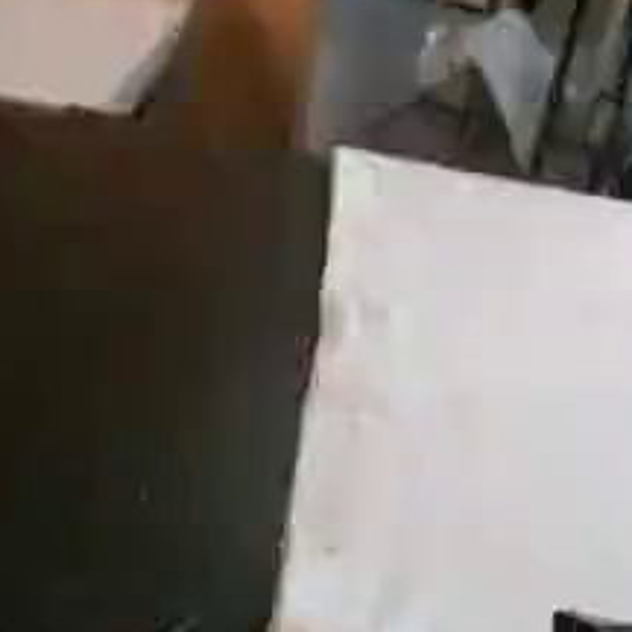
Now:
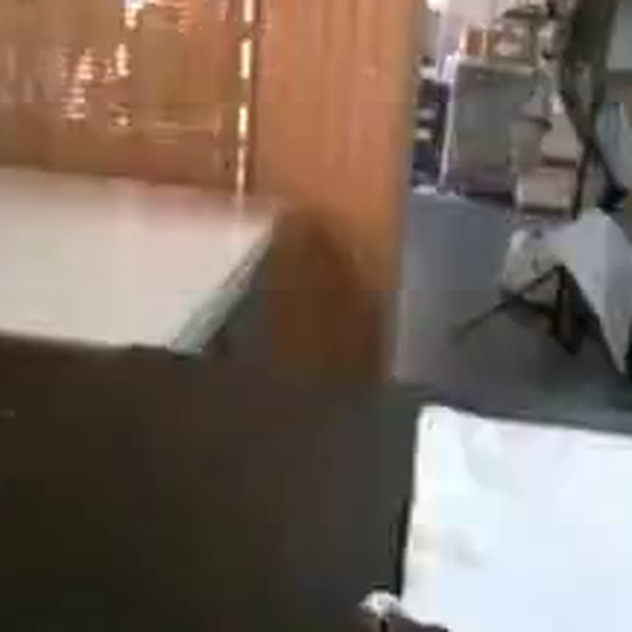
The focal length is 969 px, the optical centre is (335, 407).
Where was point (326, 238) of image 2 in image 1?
[242, 21]
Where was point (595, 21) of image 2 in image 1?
out of view
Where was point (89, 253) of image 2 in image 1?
[12, 15]
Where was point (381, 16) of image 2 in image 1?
out of view
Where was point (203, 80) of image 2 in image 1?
out of view
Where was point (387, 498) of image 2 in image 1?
[292, 244]
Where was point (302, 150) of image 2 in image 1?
out of view
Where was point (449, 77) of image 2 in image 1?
out of view
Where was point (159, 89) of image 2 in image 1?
out of view
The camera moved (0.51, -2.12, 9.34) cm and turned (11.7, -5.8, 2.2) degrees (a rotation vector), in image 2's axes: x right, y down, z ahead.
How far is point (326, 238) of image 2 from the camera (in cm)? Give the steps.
Same point in image 1: (242, 21)
Lens distortion: small
With the camera's turn undone = (242, 21) rotated by (-11.7, 5.8, -2.2) degrees = (333, 239)
Disparity in x = 333 − 326 = 7 px, too small to triangulate
Estimated depth ≈ 105.7 cm
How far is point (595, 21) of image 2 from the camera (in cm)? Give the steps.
Same point in image 1: out of view, so can't triangulate
Estimated depth ≈ 285.6 cm
